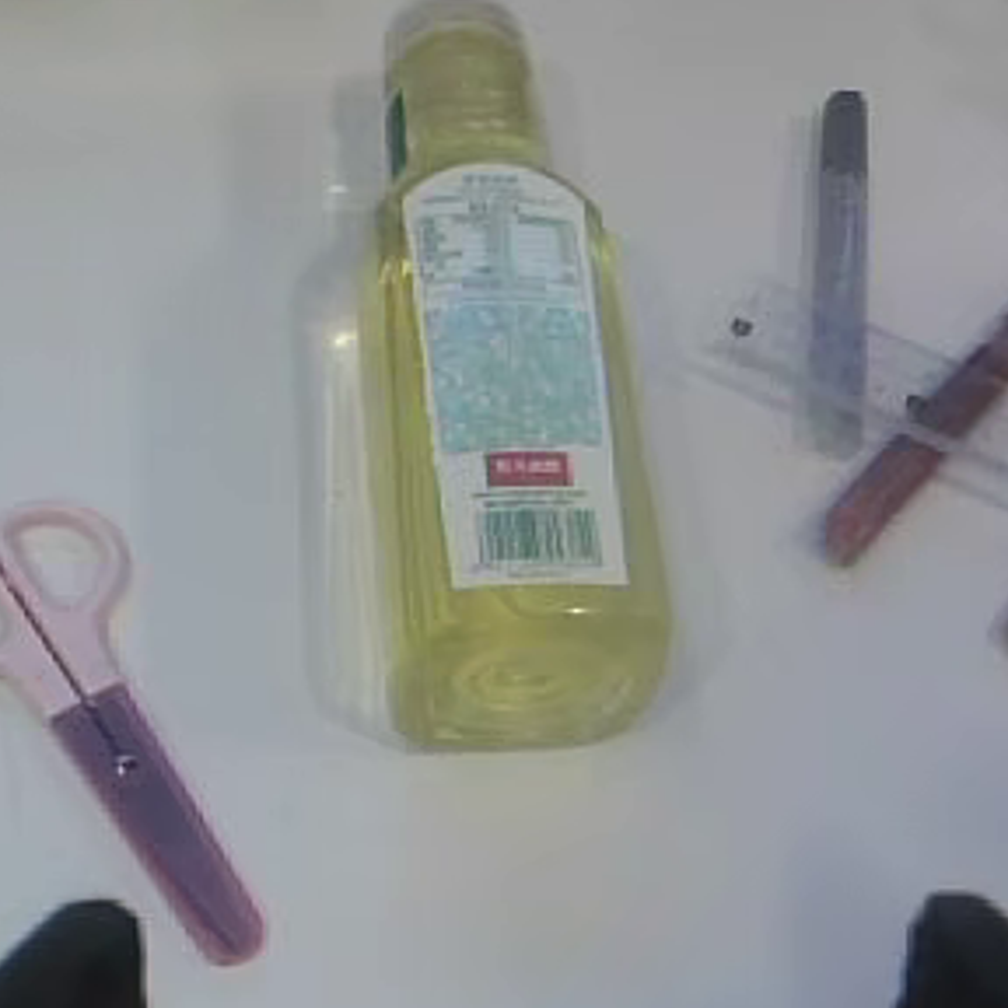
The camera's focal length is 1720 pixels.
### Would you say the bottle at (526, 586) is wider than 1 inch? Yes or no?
Yes

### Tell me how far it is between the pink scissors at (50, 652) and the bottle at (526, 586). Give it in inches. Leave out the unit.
4.7

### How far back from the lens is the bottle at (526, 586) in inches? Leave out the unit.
13.9

